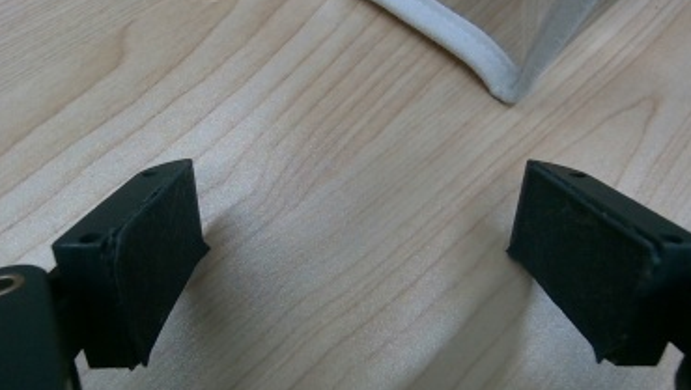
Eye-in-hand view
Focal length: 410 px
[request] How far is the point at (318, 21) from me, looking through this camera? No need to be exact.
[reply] The point at (318, 21) sits about 13 cm away.
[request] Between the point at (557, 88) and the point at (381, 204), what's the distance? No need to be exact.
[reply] Roughly 7 cm in a straight line.
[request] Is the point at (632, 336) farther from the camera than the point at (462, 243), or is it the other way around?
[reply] The point at (462, 243) is further away.
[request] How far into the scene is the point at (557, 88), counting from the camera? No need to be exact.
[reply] The depth is 13 cm.
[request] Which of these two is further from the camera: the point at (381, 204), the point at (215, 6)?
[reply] Looks like the point at (215, 6).
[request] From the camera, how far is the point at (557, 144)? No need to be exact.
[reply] Looks like 12 cm.
